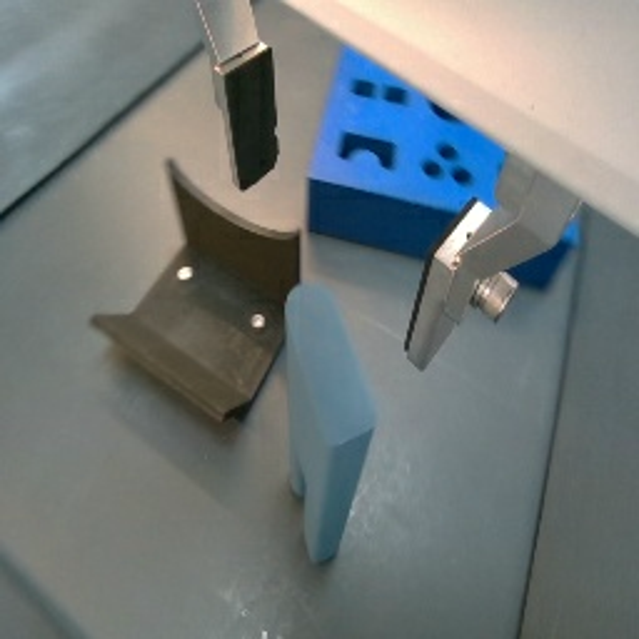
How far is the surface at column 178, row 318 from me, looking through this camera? 32.0 centimeters.
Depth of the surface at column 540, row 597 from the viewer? 23.4 centimeters.
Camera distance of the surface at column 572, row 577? 22.7 centimeters.
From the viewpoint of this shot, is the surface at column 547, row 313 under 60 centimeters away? Yes.
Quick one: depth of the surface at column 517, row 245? 9.3 centimeters.
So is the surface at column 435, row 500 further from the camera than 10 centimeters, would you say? Yes.
